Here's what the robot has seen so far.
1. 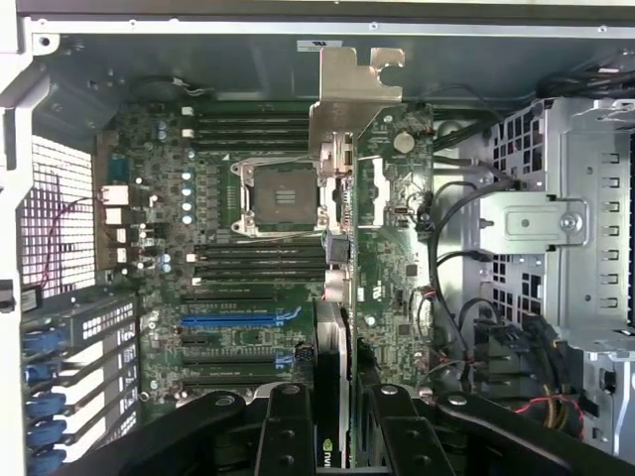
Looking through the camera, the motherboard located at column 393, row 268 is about 38.0 centimeters away.
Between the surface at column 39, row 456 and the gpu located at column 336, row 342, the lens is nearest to the gpu located at column 336, row 342.
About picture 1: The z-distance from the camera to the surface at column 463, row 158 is 39.7 centimeters.
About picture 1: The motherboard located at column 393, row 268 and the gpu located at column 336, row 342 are 25.3 centimeters apart.
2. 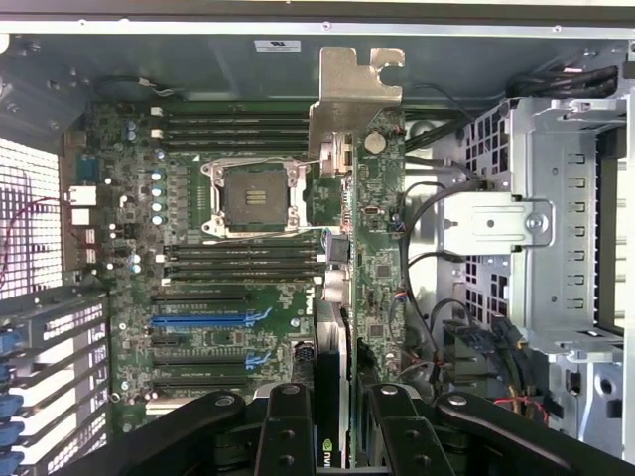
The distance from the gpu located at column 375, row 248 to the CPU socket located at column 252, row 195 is 12.8 centimeters.
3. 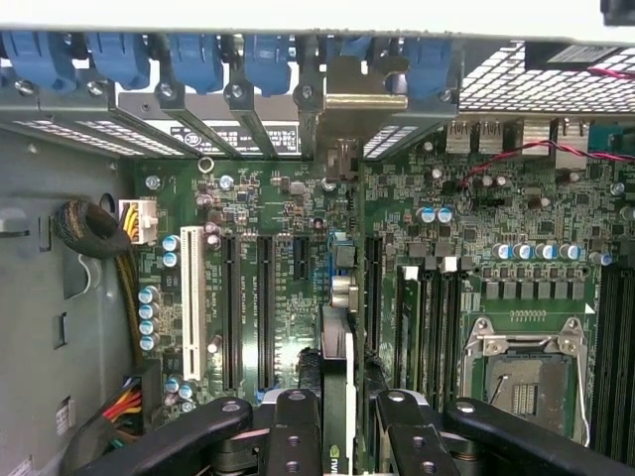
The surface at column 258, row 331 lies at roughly 22.9 centimeters from the camera.
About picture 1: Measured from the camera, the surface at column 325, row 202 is 36.7 centimeters away.
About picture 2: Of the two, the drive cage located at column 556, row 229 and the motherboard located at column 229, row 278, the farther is the motherboard.
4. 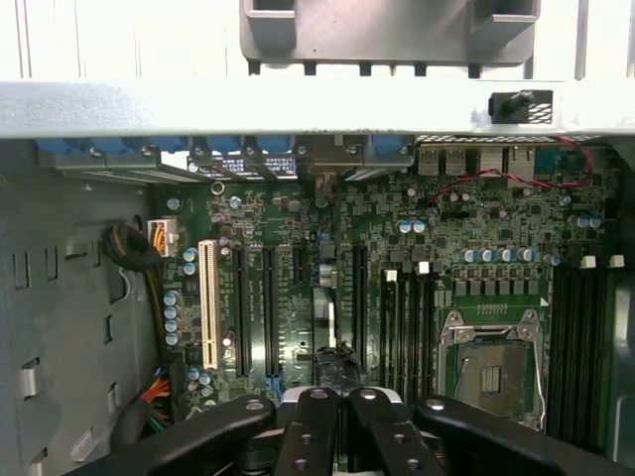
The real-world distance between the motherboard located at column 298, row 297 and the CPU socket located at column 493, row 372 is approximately 15.1 centimeters.
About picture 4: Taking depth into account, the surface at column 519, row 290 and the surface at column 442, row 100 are 20.1 centimeters apart.
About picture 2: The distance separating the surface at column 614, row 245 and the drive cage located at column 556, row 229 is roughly 4.8 centimeters.
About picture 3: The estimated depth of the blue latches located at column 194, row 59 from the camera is 9.9 centimeters.
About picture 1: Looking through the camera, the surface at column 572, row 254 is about 30.5 centimeters away.
